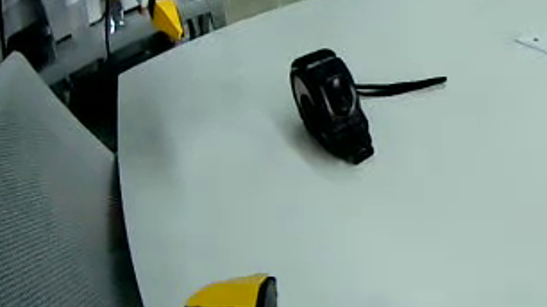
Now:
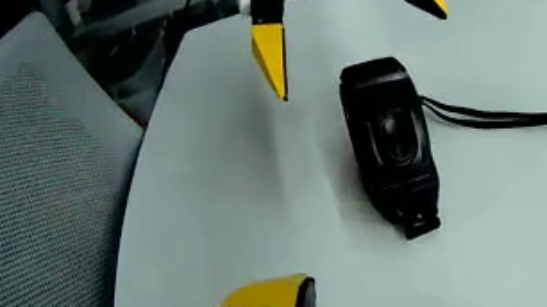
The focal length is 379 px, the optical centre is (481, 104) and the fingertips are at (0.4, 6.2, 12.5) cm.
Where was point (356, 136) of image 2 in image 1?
[311, 99]
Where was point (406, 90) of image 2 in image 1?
[340, 64]
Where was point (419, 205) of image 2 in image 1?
[359, 138]
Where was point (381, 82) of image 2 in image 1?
[323, 62]
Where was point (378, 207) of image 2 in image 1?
[328, 149]
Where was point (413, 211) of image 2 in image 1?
[356, 143]
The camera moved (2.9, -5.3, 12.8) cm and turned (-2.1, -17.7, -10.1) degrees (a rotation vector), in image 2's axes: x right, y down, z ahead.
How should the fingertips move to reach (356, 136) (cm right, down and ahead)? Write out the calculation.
In image 1: (311, 99)
Lens distortion: too large to triangulate
Depth ≈ 21.9 cm
Right of the camera ≈ -7.5 cm
Down from the camera ≈ 1.9 cm
From the fingertips = (right, down, depth) - fingertips = (-7.5, 1.9, 21.9) - (0.4, 6.2, 12.5) = (-7.9, -4.3, 9.4) cm
Between the fingers? no
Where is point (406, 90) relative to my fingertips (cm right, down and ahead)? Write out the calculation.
In image 1: (340, 64)
Lens distortion: too large to triangulate
Depth ≈ 21.4 cm
Right of the camera = (x - centre x) * depth / focal length = (406 - 481) * 21.4 / 379 = -4.2 cm
Down from the camera = (y - centre y) * depth / focal length = (90 - 104) * 21.4 / 379 = -0.8 cm
From the fingertips = (right, down, depth) - fingertips = (-4.2, -0.8, 21.4) - (0.4, 6.2, 12.5) = (-4.6, -7.0, 8.9) cm
Between the fingers? no
